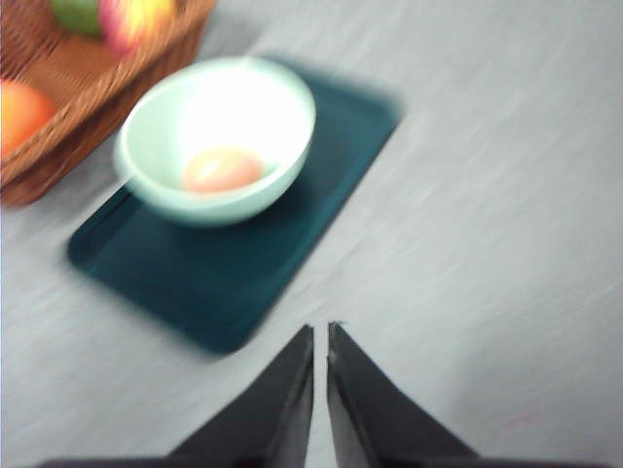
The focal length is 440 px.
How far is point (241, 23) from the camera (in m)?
0.49
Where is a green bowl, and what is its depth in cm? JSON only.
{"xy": [247, 102], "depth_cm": 35.4}
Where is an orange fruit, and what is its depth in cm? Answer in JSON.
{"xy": [26, 107], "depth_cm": 33.5}
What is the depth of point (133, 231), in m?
0.34
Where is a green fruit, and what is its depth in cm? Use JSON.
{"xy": [76, 15], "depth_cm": 41.4}
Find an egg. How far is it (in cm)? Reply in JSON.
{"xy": [219, 170], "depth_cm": 32.5}
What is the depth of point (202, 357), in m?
0.28
